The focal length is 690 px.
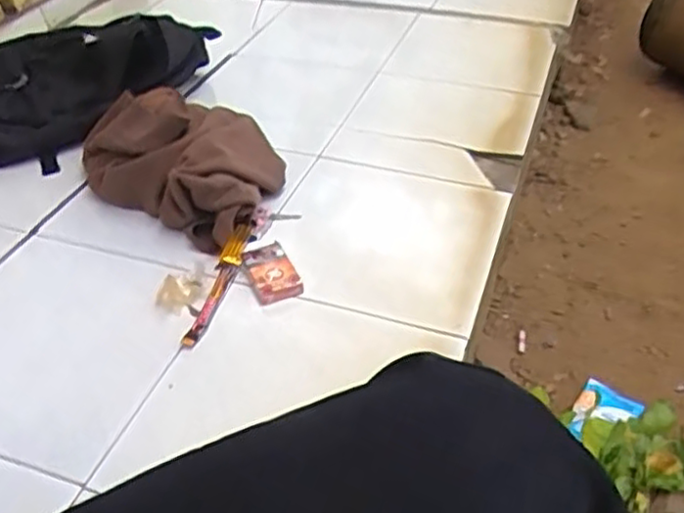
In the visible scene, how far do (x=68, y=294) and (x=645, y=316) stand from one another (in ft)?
2.686

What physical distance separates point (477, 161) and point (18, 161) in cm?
72.2

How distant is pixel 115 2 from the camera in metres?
1.564

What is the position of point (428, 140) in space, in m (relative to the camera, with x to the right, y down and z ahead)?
(0.142, -0.192, 1.133)

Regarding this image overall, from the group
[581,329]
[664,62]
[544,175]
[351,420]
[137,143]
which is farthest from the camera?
[664,62]

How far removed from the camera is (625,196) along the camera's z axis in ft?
4.215

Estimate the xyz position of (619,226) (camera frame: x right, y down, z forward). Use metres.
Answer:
(0.494, -0.053, 1.218)

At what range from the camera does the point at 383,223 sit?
3.657ft

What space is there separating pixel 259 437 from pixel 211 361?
0.445 m

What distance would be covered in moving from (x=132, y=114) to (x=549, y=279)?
0.702 metres

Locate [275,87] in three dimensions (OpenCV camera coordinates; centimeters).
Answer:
(-14.6, -37.0, 150.2)

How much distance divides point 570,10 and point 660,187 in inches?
29.95

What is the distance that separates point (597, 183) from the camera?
133.2cm

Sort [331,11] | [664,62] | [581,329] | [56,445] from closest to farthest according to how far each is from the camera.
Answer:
[56,445] → [581,329] → [331,11] → [664,62]

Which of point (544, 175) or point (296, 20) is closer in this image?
point (544, 175)

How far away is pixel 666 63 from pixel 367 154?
101.1 cm

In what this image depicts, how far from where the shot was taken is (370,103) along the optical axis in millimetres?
1414

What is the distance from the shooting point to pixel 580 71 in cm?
164.4

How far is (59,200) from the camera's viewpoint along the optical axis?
41.38 inches

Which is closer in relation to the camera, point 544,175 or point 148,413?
point 148,413

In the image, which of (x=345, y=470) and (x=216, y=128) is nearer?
(x=345, y=470)

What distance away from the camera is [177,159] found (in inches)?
33.92

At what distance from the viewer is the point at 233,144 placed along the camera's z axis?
0.939 meters
